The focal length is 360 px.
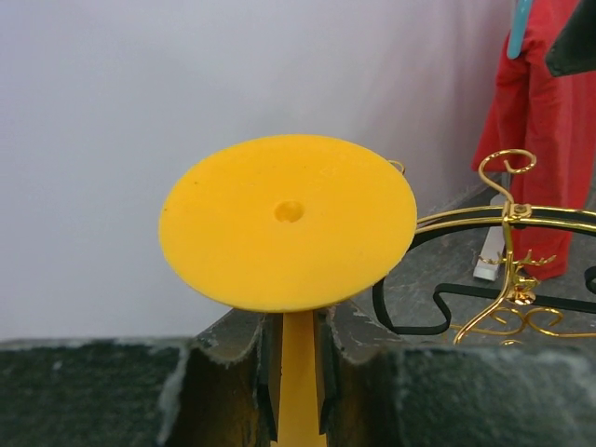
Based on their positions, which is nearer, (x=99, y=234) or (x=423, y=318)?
(x=99, y=234)

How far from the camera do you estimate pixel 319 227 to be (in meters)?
0.099

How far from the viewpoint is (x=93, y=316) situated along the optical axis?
502 mm

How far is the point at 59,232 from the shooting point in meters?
0.434

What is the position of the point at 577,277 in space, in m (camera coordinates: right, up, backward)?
(0.398, -0.080, -0.522)

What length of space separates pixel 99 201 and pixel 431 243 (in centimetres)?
53.2

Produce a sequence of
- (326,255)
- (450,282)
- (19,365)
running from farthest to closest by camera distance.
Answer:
(450,282)
(326,255)
(19,365)

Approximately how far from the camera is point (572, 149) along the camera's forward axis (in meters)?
0.466

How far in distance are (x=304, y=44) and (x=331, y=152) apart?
0.386 m

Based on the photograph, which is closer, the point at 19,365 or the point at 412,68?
the point at 19,365

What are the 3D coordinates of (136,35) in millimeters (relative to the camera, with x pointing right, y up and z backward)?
(-176, 196, -377)

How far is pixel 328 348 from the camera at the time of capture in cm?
7.1

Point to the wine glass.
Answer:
[289,219]

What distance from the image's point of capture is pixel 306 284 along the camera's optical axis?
8.6 centimetres

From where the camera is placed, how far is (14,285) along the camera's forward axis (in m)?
0.441

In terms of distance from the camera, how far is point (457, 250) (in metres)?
0.626

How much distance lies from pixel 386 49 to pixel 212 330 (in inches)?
20.37

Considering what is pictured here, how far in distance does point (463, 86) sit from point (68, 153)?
57.9cm
